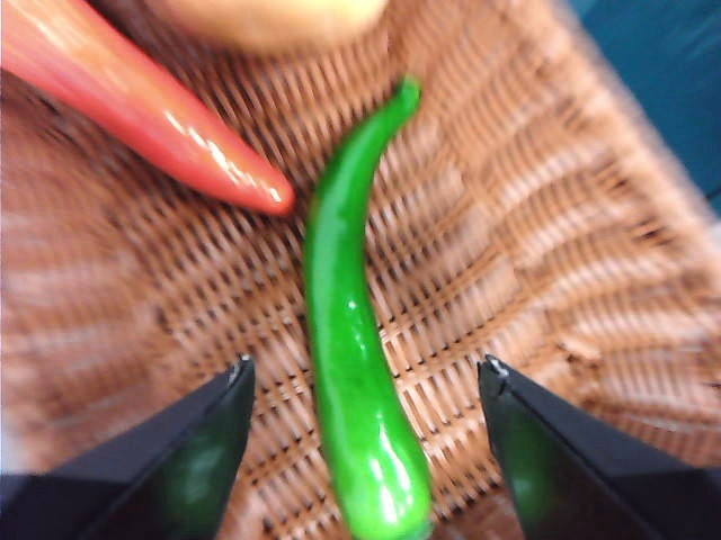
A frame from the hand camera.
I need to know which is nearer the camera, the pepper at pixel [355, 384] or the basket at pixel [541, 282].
pepper
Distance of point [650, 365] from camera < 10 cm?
no
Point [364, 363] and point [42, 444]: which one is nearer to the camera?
point [42, 444]
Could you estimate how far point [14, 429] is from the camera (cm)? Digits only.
13.5
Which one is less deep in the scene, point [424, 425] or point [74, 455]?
point [74, 455]
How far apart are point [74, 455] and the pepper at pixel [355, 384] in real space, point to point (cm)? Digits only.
7.9
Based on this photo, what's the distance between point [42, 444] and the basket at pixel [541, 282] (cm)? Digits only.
16.6
